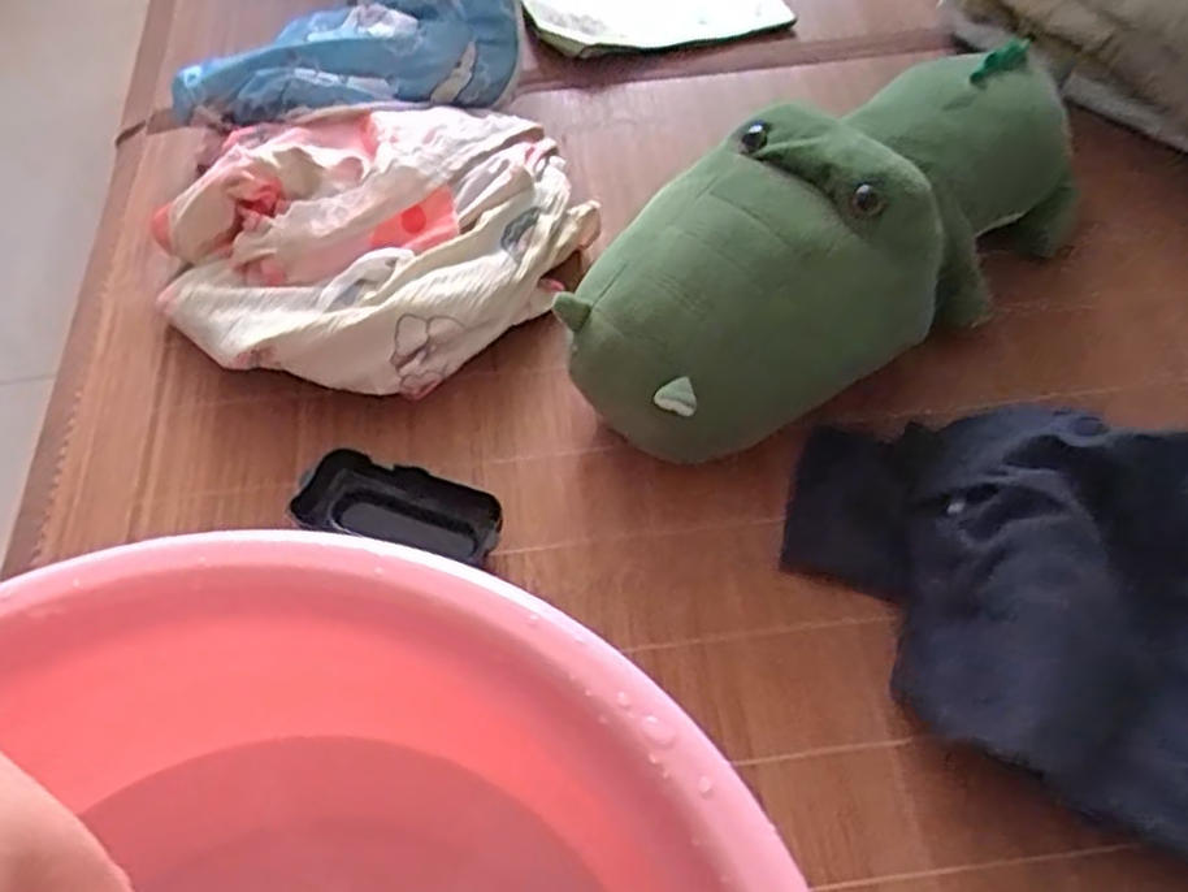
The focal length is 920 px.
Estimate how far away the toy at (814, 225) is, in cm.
53.5
